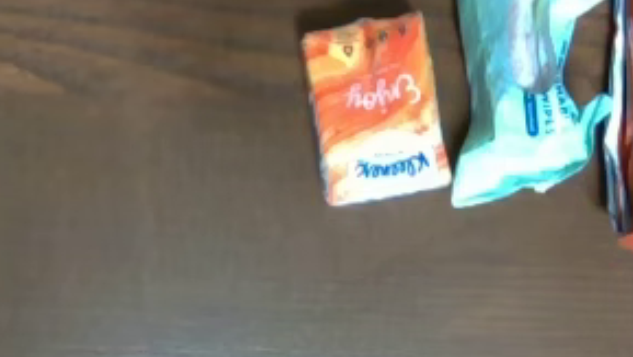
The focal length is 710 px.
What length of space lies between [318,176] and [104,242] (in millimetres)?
101

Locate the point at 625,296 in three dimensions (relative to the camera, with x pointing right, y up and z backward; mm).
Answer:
(145, -56, -332)

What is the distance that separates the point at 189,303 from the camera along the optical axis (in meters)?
0.318

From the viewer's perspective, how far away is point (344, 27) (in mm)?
309

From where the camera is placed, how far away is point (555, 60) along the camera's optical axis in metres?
0.301

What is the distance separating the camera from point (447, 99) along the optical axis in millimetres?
333

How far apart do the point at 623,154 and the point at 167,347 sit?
0.730 ft

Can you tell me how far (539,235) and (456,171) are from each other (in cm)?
5.8

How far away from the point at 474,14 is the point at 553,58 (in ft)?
0.124

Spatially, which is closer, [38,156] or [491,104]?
[491,104]

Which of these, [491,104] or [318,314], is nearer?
[491,104]

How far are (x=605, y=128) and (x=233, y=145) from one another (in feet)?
0.557

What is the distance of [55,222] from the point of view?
0.316 m

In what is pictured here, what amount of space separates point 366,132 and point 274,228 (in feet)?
0.209

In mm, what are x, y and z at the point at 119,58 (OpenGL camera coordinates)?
(-89, 53, -324)

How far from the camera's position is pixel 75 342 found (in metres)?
0.313

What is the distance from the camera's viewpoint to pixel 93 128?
0.321 metres

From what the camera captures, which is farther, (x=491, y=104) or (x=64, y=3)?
(x=64, y=3)

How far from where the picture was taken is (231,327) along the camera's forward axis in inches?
12.53

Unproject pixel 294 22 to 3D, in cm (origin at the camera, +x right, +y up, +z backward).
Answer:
(-1.0, 7.0, -33.1)

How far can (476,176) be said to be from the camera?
0.999 ft
